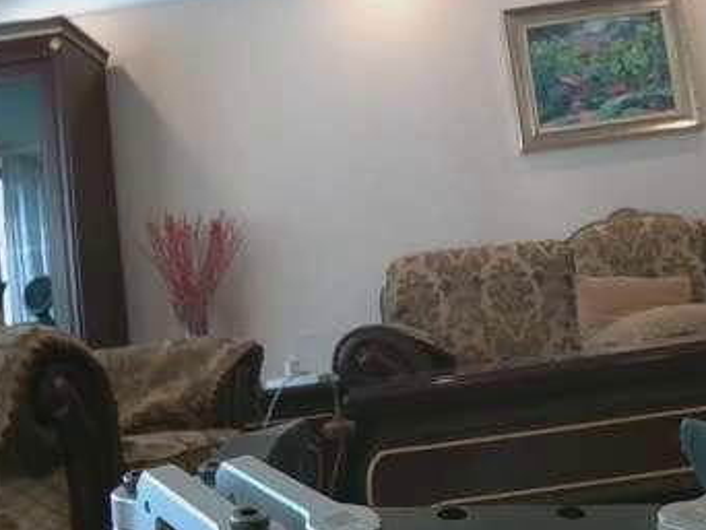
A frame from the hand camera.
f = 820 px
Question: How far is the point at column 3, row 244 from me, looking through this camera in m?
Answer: Close to 3.41 m.

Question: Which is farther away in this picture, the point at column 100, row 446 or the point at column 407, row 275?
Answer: The farther one is the point at column 407, row 275.

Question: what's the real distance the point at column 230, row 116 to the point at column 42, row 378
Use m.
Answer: Somewhere around 2.64 m.

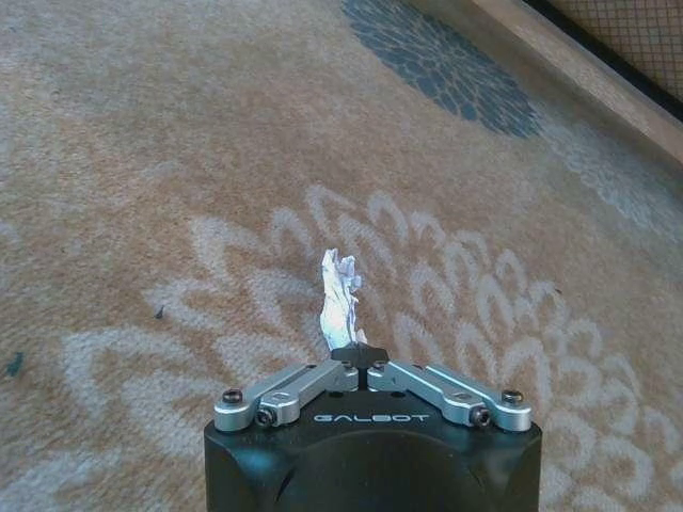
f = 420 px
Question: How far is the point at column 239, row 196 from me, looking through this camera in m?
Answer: Close to 0.28 m.

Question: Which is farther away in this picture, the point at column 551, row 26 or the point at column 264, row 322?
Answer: The farther one is the point at column 551, row 26.

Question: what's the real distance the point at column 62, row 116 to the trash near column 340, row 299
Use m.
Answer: Somewhere around 0.21 m.

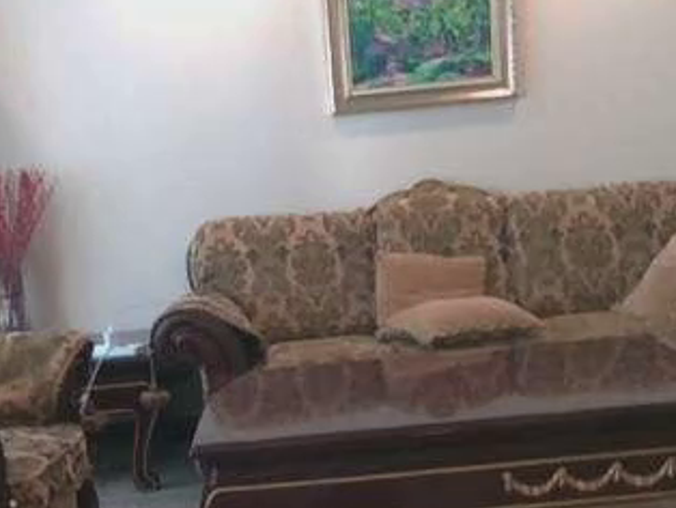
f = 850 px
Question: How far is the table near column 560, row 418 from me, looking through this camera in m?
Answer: Close to 1.69 m.

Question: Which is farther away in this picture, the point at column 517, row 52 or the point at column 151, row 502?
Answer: The farther one is the point at column 517, row 52.

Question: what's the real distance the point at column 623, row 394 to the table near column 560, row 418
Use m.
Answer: Somewhere around 0.19 m.

